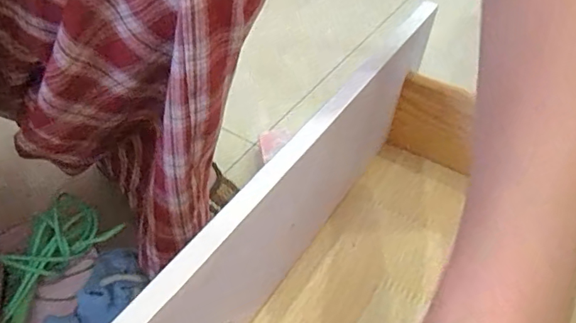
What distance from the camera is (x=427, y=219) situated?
370 millimetres

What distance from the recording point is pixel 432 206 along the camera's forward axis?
381mm

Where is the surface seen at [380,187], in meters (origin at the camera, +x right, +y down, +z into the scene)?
(0.074, 0.022, 0.393)

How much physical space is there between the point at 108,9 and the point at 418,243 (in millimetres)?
257

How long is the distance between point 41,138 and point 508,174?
0.25m

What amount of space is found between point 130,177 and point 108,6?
25.9 centimetres

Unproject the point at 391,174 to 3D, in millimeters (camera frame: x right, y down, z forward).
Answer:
(85, 11, 405)

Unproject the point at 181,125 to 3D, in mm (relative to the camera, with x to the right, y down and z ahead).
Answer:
(-60, -20, 270)

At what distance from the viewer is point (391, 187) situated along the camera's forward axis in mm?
393

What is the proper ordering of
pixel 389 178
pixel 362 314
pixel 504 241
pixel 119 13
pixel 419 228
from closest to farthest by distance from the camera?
1. pixel 504 241
2. pixel 119 13
3. pixel 362 314
4. pixel 419 228
5. pixel 389 178

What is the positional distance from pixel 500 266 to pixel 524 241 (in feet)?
0.04

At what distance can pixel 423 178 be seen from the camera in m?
0.40

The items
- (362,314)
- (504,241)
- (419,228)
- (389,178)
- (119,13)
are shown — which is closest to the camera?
(504,241)

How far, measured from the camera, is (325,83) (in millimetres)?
787

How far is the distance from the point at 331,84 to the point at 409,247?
46.2 centimetres

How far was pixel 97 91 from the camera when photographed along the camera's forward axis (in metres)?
0.27

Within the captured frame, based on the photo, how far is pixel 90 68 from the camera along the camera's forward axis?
9.87 inches

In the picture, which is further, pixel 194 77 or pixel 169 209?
pixel 169 209

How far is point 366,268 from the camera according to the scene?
0.34 meters

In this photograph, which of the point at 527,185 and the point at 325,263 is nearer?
the point at 527,185

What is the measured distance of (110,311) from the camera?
0.38 metres

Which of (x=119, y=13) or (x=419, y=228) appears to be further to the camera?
(x=419, y=228)

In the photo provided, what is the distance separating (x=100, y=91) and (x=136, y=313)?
0.462ft
